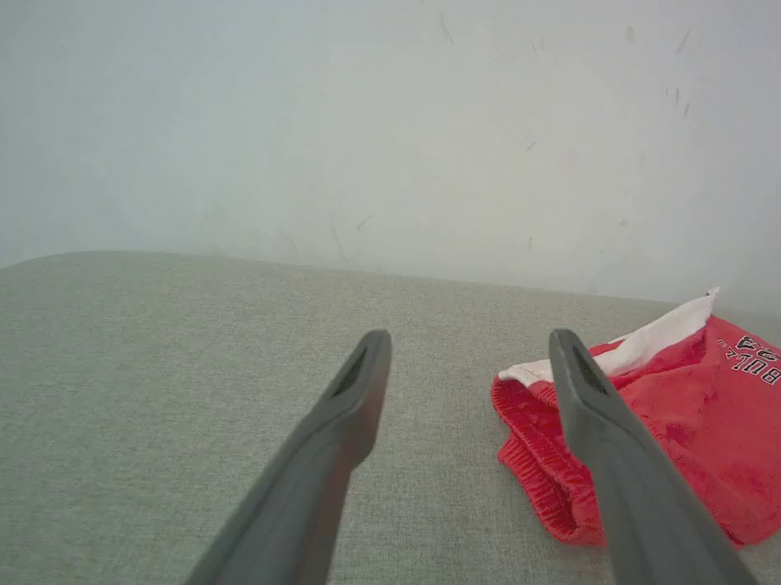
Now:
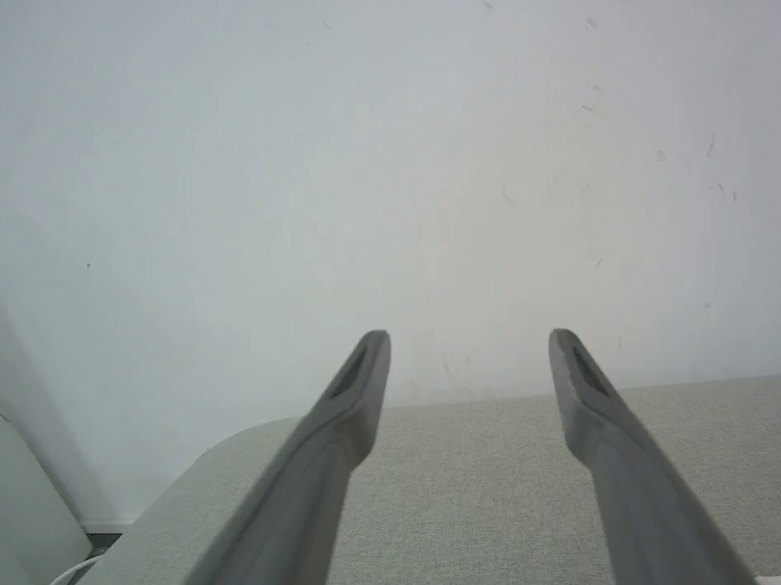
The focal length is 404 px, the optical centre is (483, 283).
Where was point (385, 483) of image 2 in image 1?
[223, 340]
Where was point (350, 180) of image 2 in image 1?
out of view
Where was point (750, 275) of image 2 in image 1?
[672, 202]
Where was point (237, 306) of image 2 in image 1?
[55, 95]
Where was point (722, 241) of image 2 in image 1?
[659, 158]
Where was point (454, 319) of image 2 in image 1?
[351, 176]
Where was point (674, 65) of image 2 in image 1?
out of view
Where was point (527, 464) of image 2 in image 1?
[404, 342]
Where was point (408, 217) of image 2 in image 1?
[310, 23]
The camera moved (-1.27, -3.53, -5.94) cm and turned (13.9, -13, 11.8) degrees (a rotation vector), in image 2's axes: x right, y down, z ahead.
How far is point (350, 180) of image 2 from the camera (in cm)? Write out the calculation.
Same point in image 1: out of view, so can't triangulate
Depth by eye ≈ 50.5 cm
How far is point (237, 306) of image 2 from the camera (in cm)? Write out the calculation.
Same point in image 1: (55, 95)
Lens distortion: too large to triangulate
Depth by eye ≈ 57.1 cm
